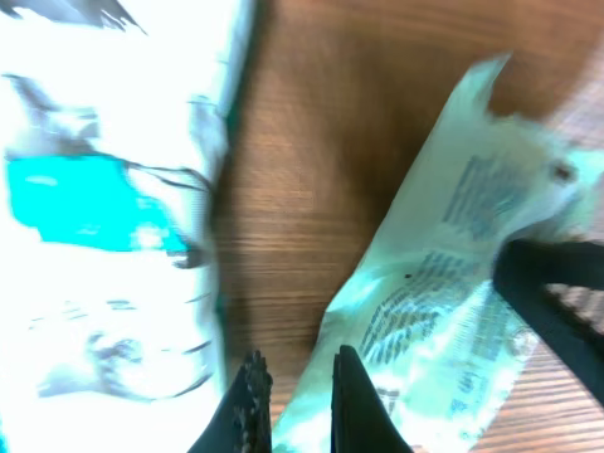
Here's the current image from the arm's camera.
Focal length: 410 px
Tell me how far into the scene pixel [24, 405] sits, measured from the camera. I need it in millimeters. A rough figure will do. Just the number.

111

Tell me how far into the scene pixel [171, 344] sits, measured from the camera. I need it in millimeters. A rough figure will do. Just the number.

105

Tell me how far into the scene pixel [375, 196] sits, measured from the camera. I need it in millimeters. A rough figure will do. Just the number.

125

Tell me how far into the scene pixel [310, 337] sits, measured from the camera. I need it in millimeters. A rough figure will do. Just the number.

142

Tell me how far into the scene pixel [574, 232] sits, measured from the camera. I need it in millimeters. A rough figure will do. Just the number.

128

